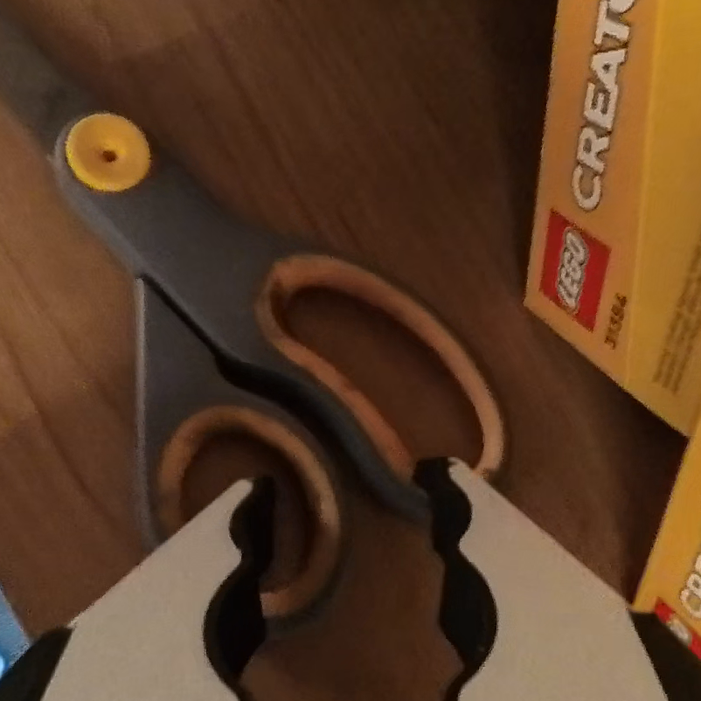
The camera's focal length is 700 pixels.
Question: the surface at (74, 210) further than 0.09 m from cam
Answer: yep

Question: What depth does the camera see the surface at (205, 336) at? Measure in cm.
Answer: That's 15.3 cm.

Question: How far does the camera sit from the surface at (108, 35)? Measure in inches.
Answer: Depth: 7.5 in.

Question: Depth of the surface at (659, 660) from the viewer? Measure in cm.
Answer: I'd say 7.9 cm.

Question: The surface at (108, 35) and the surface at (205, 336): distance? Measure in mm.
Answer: 82 mm

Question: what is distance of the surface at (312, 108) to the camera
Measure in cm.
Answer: I'd estimate 19.6 cm.

